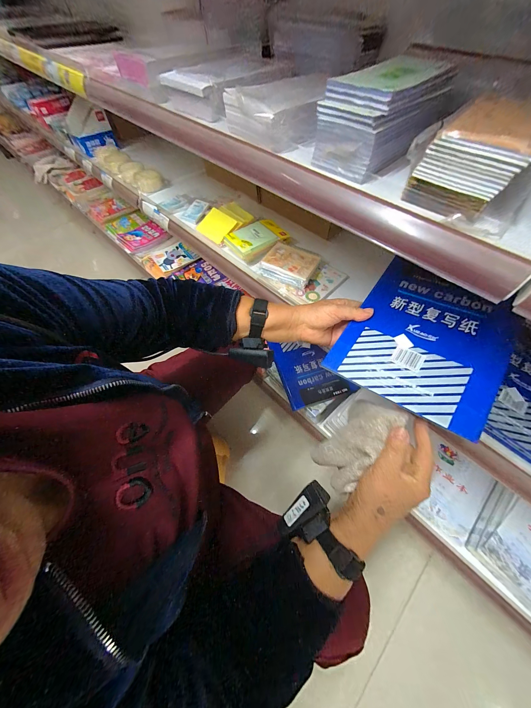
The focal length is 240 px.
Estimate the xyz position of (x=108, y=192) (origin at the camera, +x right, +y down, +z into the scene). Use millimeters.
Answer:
(-907, -933, 1362)

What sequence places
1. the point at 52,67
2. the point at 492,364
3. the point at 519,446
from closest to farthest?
the point at 492,364 → the point at 519,446 → the point at 52,67

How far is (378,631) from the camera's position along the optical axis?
594mm

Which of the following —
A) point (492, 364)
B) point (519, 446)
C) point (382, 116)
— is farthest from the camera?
point (519, 446)

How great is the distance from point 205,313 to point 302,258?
30.4 cm

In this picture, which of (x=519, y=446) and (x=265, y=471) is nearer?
(x=519, y=446)

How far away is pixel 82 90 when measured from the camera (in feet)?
1.863

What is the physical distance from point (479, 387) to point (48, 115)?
1.742 meters

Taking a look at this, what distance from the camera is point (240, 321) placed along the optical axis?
36.5 centimetres

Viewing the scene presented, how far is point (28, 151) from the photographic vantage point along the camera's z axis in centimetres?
162.9

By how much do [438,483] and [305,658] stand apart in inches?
20.70

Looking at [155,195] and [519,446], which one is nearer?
[519,446]

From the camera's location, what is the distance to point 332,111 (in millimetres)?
263

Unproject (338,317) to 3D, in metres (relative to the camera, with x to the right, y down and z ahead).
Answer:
(0.110, -0.055, 0.356)

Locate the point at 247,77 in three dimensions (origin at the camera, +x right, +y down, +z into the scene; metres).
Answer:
(-0.030, -0.466, 0.396)

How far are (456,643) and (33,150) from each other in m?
3.264

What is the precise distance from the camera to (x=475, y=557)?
529mm

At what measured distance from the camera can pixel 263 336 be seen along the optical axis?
0.382 m

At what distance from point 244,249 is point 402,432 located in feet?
1.580

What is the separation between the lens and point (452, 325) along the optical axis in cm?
33.0

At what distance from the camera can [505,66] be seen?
289 mm

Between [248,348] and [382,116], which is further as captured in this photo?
[248,348]

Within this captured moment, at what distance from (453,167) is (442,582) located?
1.042 m
